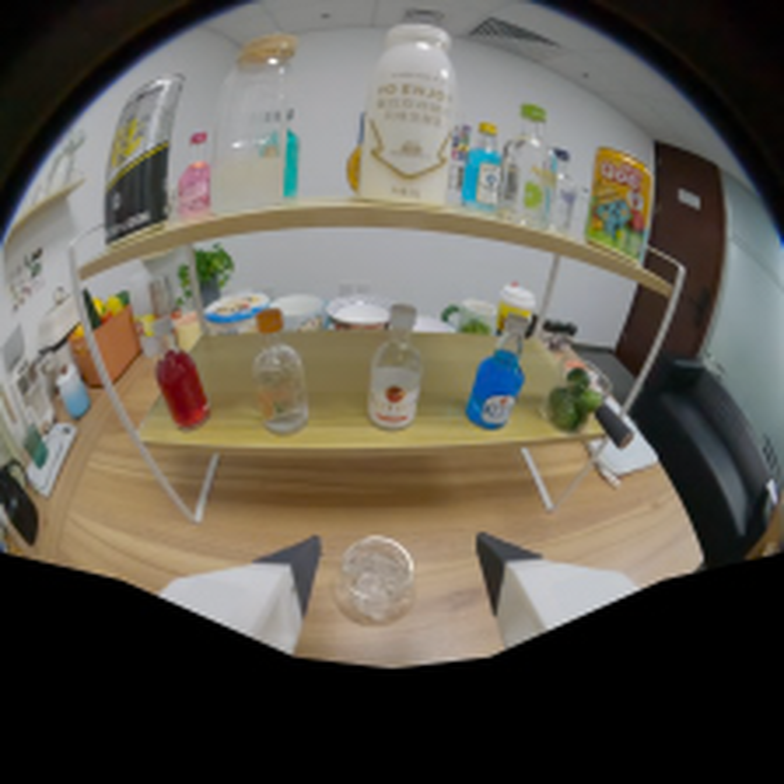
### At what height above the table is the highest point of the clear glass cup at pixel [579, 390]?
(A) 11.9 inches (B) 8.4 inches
(B) 8.4 inches

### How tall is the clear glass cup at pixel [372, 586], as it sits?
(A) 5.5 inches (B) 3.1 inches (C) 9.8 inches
(B) 3.1 inches

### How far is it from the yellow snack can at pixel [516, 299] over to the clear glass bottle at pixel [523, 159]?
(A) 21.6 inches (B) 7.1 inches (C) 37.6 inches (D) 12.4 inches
(A) 21.6 inches

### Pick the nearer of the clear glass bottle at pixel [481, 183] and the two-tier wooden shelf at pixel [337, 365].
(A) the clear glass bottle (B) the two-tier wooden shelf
(A) the clear glass bottle

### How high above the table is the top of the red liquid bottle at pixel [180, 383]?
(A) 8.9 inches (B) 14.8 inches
(A) 8.9 inches

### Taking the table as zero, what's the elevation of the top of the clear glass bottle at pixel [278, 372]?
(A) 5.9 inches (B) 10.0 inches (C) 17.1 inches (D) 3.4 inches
(B) 10.0 inches

